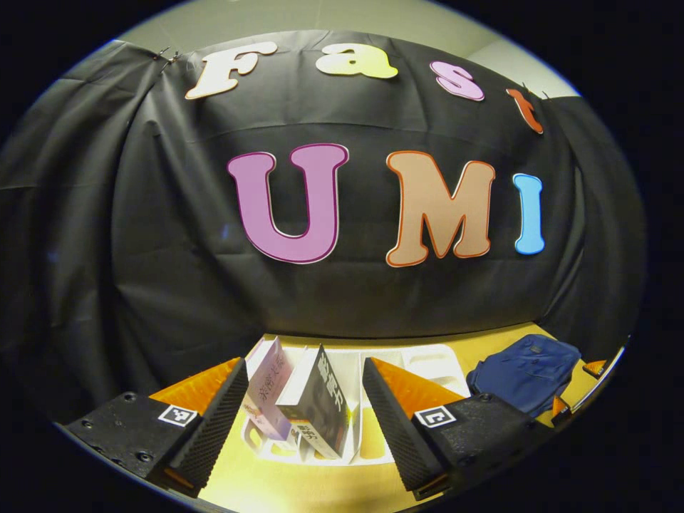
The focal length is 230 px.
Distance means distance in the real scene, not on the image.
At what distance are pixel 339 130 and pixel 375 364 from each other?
1.644ft

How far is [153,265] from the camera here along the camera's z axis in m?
0.455

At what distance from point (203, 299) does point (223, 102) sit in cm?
65.2

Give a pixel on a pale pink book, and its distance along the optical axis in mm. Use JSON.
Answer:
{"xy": [269, 388], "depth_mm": 261}

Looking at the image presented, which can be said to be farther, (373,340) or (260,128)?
(373,340)

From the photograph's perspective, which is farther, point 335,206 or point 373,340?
point 373,340

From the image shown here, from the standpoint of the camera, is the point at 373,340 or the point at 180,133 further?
the point at 373,340

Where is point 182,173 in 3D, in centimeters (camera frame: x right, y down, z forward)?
(-41.7, -26.2, 46.6)

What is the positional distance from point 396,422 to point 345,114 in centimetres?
57.4

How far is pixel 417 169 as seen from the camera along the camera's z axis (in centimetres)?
45.5

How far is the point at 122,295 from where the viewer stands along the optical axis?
0.372 m

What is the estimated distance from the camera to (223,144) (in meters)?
0.455

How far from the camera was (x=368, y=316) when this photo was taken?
627 mm

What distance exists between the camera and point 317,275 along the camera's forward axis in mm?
569

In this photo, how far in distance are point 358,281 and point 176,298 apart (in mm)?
508

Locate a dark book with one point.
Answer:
[319, 410]

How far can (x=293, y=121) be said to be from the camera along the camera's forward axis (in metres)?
0.439

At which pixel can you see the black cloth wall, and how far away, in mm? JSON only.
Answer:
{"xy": [173, 235], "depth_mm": 500}

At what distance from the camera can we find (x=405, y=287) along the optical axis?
580mm

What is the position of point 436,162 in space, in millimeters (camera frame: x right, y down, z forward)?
(222, -239, 450)

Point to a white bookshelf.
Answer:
[351,399]

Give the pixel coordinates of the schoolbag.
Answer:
(526, 372)
